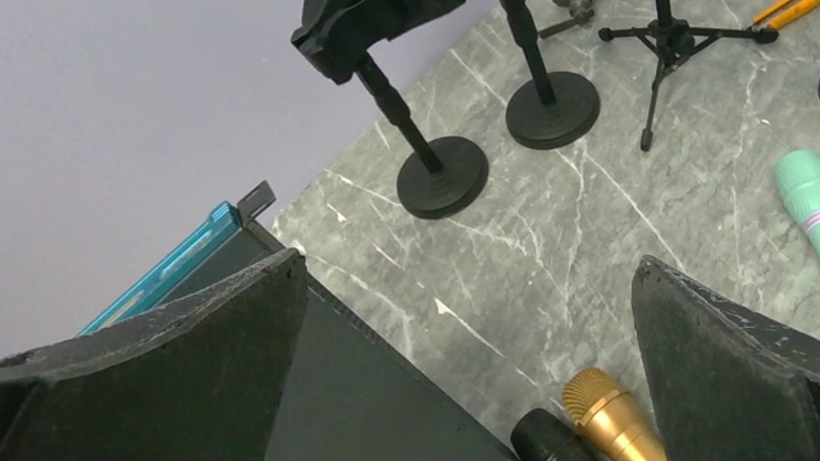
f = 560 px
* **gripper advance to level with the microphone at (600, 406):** 2.1 inches
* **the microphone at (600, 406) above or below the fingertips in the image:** Below
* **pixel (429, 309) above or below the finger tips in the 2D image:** Below
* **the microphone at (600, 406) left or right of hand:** Right
